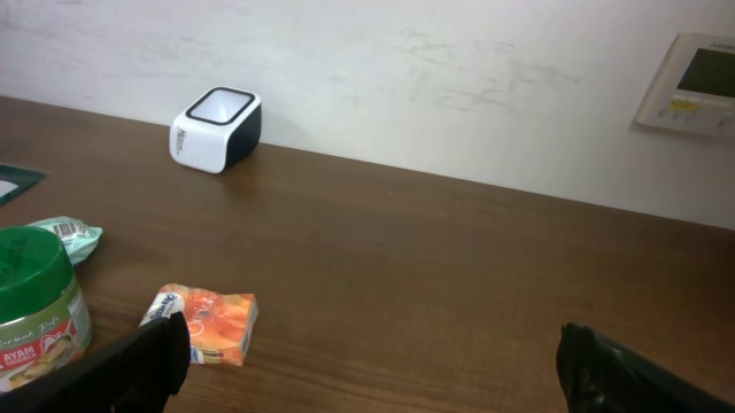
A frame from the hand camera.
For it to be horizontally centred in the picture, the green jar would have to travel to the right.
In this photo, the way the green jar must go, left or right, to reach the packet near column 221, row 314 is right.
